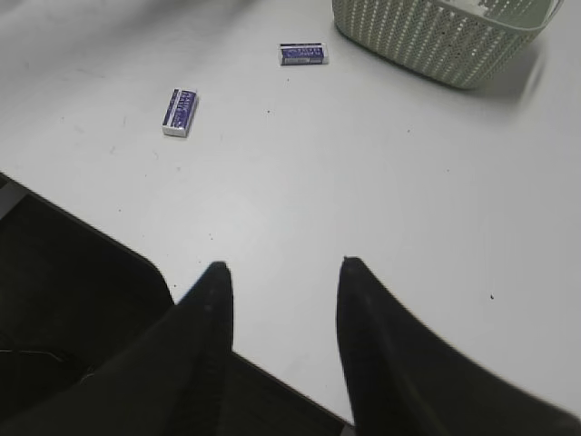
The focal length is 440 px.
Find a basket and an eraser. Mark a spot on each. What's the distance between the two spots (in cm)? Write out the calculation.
Basket: at (455, 45), depth ≈ 39.8 cm
Eraser: at (184, 100), depth ≈ 39.0 cm
Offset across the image ≈ 24.3 cm
Depth offset = 39.8 − 39.0 = 0.8 cm
Total distance = √(offset across the image² + depth offset²) = √(24.3² + 0.8²) = 24.3 cm
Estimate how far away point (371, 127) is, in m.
0.41
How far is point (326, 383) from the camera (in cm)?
30.0
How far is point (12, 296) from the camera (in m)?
0.95
